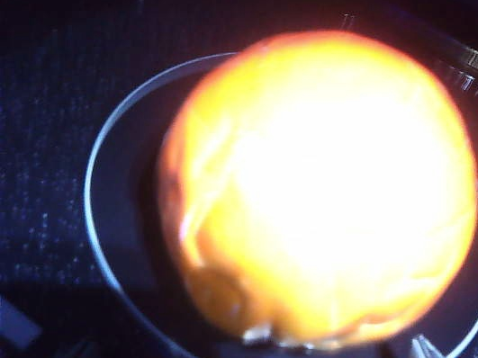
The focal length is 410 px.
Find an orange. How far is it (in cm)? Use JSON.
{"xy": [317, 170], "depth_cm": 7.3}
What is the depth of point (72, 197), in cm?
13.4
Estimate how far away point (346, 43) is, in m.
0.09
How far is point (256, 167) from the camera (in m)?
0.07
